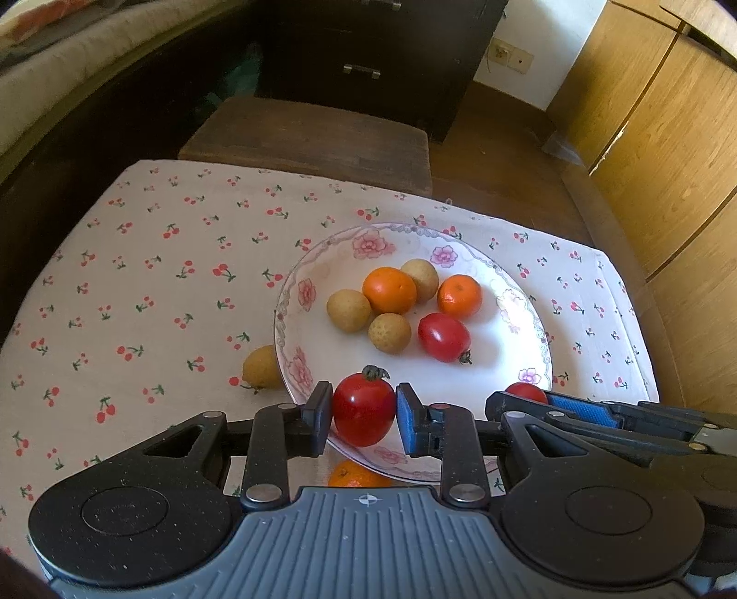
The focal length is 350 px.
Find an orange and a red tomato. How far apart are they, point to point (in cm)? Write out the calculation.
Orange: at (353, 475), depth ≈ 15.6 cm
Red tomato: at (443, 337), depth ≈ 21.3 cm
Difference across the image ≈ 8.5 cm
Depth difference = 21.3 − 15.6 = 5.7 cm
Distance = √(difference across the image² + depth difference²) = √(8.5² + 5.7²) = 10.2 cm
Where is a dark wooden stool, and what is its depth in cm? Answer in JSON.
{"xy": [313, 138], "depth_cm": 34.8}
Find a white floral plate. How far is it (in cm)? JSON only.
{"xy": [516, 295], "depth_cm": 24.4}
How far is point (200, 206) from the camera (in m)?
0.265
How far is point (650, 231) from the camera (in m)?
0.612
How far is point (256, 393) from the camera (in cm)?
19.3
